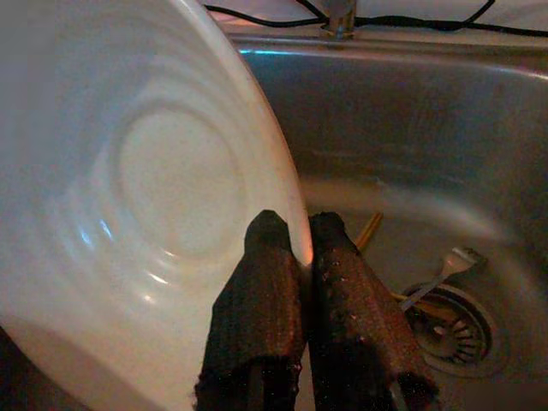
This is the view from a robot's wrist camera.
### So which is further, the white bowl at (128, 188) or pixel (528, 150)?
pixel (528, 150)

### From where this photo was taken, how far away is pixel (144, 47)?
10.8 centimetres

### Does pixel (152, 254) lie farther from the camera than pixel (192, 94)? Yes or no?
yes

### Estimate how far from the lens pixel (397, 171) is.
38.5 centimetres

